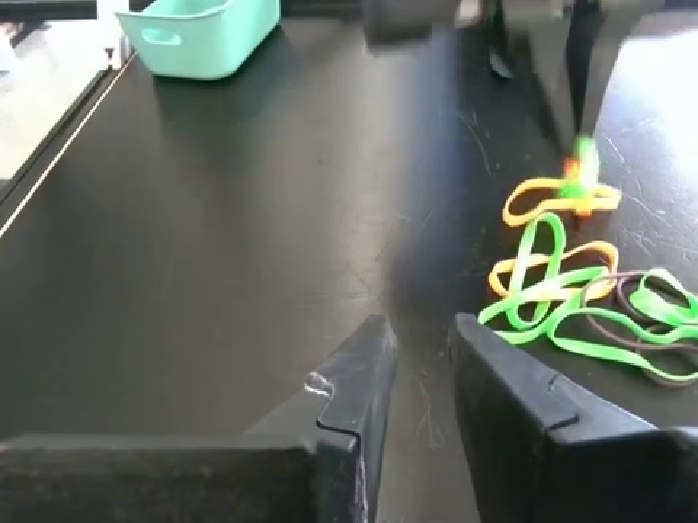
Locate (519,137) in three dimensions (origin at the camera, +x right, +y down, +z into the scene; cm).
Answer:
(12.3, -9.0, 33.5)

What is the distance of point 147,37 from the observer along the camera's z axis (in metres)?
0.395

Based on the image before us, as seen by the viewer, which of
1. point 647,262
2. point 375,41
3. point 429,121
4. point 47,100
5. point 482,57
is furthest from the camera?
point 47,100

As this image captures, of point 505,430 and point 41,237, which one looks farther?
point 41,237

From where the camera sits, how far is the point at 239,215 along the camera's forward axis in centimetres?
30.5

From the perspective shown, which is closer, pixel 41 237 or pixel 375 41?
pixel 375 41

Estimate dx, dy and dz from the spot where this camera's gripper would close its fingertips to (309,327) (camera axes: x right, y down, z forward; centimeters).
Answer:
(-3.9, 1.5, 13.7)

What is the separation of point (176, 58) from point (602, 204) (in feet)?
1.139

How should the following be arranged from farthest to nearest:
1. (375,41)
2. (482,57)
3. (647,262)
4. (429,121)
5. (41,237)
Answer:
(482,57), (429,121), (41,237), (647,262), (375,41)

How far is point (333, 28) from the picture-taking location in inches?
18.82

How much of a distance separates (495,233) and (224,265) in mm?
158

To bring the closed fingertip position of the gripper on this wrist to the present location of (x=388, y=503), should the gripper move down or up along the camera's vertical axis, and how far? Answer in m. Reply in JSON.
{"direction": "down", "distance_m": 0.077}

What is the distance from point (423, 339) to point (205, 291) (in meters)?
0.121

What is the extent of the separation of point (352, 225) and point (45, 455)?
0.257 meters

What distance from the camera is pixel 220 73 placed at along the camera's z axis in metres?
0.412

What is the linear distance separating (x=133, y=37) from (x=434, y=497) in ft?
1.337

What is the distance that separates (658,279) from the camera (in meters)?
0.233

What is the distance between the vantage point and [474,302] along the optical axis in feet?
0.803

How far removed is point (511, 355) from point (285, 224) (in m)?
0.228

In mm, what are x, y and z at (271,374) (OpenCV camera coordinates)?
(-36, 53, 229)

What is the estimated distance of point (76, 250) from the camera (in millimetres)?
296

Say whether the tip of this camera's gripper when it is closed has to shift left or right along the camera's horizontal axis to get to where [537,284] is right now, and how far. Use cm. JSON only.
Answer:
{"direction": "right", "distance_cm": 8.2}

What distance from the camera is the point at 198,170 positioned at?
1.110ft

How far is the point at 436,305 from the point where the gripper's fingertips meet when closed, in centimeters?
14.1

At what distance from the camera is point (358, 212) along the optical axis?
29.7 centimetres

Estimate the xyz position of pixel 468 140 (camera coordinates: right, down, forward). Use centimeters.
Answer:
(8.6, -8.7, 33.7)

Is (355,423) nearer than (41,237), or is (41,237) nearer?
(355,423)
